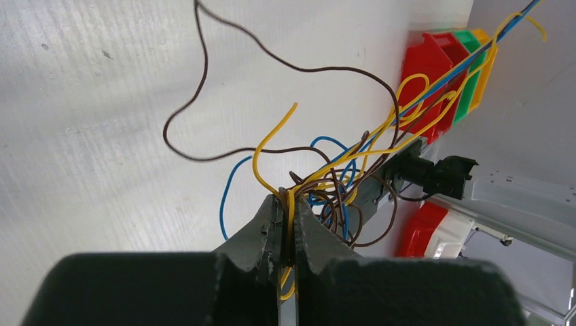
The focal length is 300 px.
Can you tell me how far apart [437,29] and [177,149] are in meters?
0.451

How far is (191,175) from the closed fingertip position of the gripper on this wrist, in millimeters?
130

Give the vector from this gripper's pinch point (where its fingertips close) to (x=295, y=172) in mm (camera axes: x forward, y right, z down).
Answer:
(200, 5, -10)

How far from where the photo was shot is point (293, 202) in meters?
0.127

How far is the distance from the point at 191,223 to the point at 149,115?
0.110 meters

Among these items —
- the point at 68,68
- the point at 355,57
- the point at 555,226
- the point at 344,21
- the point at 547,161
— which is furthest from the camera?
the point at 555,226

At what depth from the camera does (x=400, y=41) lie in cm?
40.2

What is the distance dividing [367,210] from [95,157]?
48.8cm

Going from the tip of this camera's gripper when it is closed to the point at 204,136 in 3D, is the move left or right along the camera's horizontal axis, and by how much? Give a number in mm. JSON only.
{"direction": "left", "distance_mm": 70}

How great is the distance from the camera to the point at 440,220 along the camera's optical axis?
2.977 ft

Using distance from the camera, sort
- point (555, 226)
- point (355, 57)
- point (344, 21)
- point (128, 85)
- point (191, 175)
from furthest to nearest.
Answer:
point (555, 226), point (355, 57), point (344, 21), point (191, 175), point (128, 85)

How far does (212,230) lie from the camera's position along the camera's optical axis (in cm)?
29.2

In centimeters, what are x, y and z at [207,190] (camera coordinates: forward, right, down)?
(26.7, -7.7, 2.2)

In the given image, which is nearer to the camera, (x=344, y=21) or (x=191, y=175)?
(x=191, y=175)

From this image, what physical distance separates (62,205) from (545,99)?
3.152 ft

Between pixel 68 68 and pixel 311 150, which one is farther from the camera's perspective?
pixel 311 150

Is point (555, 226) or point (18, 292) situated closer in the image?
point (18, 292)

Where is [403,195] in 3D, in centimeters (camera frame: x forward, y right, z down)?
(73.3, 27.7, 7.3)

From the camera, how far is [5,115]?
153 mm

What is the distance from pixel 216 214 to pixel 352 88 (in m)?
0.221

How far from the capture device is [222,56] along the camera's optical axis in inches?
8.86

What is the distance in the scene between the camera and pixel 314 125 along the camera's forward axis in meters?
0.340

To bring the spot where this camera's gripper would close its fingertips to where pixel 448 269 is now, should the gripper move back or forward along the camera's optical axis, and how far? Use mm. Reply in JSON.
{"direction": "back", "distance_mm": 118}

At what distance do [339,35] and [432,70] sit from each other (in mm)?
217

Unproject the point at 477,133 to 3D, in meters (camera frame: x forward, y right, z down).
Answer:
(0.866, 0.549, -0.096)

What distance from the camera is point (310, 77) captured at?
11.95 inches

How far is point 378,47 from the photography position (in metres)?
0.370
